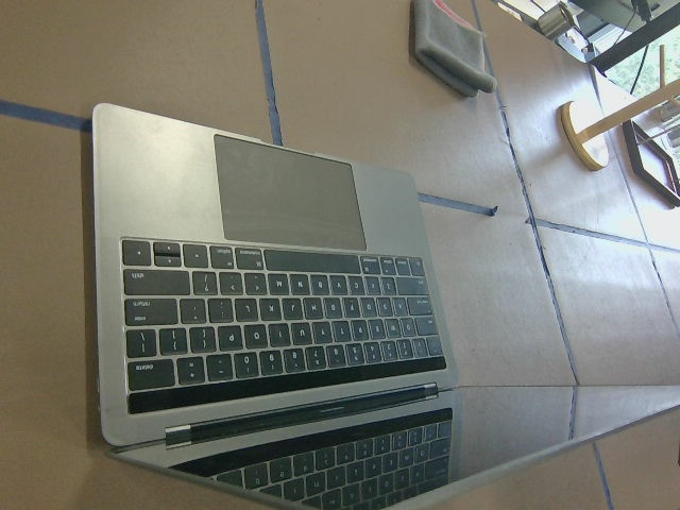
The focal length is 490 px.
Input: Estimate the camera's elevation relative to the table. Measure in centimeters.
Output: About 30.8 centimetres
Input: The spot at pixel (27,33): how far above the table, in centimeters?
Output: About 0.0 centimetres
